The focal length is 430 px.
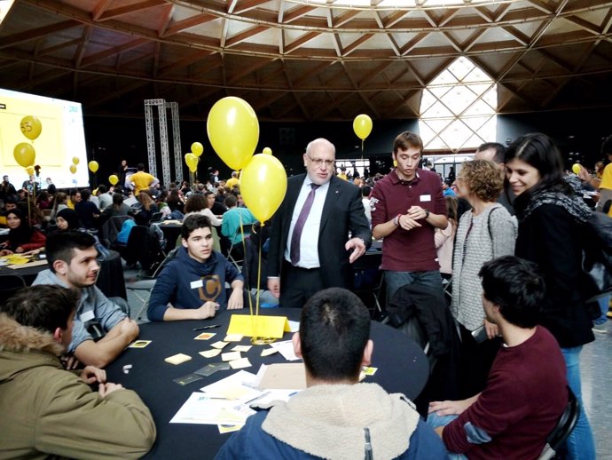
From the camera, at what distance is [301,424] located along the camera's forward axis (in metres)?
0.80

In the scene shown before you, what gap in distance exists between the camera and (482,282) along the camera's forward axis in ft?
5.36

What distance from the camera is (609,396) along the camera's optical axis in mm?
2857

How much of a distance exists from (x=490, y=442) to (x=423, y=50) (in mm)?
18446

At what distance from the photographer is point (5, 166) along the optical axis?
983 centimetres

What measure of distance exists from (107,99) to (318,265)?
54.8 ft

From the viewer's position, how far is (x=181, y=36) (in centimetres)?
1405

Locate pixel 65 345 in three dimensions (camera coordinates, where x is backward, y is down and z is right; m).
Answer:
(-1.50, 0.41, -0.85)

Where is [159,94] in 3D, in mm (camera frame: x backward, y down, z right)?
(-17812, -5626, -6105)

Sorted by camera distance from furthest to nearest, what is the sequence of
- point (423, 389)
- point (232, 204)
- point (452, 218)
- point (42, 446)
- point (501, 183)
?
1. point (232, 204)
2. point (452, 218)
3. point (501, 183)
4. point (423, 389)
5. point (42, 446)

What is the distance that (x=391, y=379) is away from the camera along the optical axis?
5.19ft

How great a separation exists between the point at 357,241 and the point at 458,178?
72 cm

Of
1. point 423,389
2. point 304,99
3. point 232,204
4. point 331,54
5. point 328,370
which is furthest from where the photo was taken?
point 304,99

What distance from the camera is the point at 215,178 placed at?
15891 millimetres

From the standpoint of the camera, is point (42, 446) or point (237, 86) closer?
point (42, 446)

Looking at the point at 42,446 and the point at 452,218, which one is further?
the point at 452,218

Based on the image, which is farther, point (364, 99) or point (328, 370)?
point (364, 99)

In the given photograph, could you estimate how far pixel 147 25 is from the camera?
12836mm

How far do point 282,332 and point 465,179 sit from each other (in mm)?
1335

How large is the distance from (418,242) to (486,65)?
18549 millimetres

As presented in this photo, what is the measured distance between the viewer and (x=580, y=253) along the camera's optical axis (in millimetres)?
1817

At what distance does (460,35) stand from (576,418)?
18.2 metres

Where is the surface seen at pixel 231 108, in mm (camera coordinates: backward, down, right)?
(-2445, -691, -423)
